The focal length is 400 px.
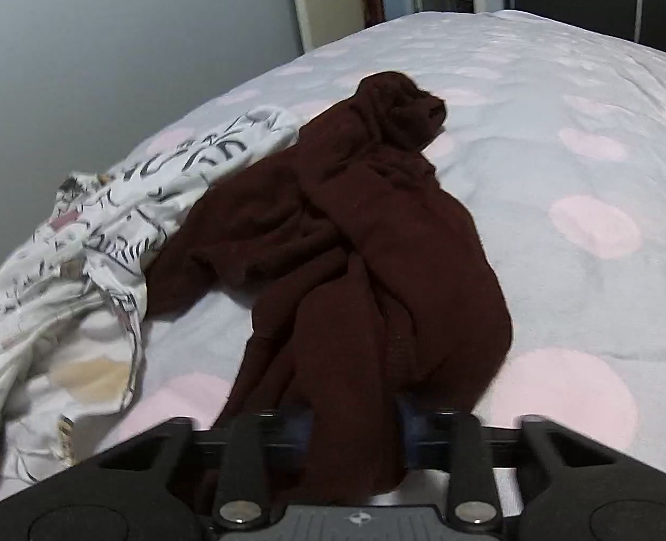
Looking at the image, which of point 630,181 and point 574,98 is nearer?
point 630,181

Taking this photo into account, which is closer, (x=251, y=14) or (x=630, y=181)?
(x=630, y=181)

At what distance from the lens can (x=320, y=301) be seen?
0.560ft

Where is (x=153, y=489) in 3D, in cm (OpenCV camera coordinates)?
(-3.4, 4.0, 6.1)

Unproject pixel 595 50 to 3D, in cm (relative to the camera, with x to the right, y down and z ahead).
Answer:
(66.2, -59.6, 76.0)

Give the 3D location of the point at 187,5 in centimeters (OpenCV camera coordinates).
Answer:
(-57.2, -102.7, 121.8)

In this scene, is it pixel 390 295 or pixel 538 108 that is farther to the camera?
pixel 538 108

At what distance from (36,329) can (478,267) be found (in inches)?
10.80

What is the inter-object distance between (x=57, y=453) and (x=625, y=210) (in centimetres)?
44.5

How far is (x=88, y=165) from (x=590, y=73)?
1396mm

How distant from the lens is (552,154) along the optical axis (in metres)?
0.34

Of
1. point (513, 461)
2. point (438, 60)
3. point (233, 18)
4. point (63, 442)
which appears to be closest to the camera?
point (513, 461)

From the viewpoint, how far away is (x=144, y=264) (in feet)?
0.85

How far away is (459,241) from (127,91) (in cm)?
137.9

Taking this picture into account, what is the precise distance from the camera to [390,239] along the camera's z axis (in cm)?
20.4

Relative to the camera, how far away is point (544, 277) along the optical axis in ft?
0.74

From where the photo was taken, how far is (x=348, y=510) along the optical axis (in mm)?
59

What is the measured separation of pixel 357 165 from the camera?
0.27m

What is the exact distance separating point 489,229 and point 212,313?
195 mm

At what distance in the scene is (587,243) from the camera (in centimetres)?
24.2

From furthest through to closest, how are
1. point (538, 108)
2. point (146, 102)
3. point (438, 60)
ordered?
point (146, 102) → point (438, 60) → point (538, 108)

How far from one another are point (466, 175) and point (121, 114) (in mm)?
1283

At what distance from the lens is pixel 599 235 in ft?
0.81
